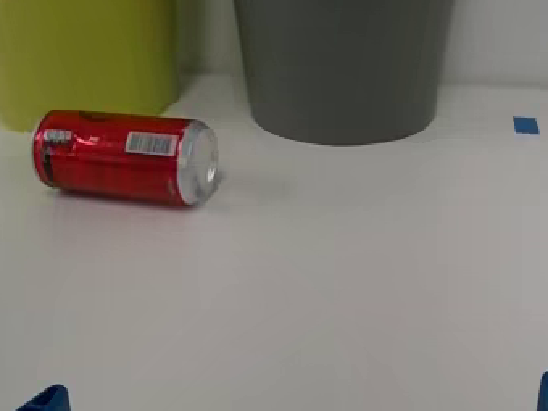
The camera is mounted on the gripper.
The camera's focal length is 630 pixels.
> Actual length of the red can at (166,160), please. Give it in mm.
About 112 mm
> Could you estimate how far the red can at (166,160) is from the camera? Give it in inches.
About 14.5 in
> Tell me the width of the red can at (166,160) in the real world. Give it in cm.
About 5.1 cm
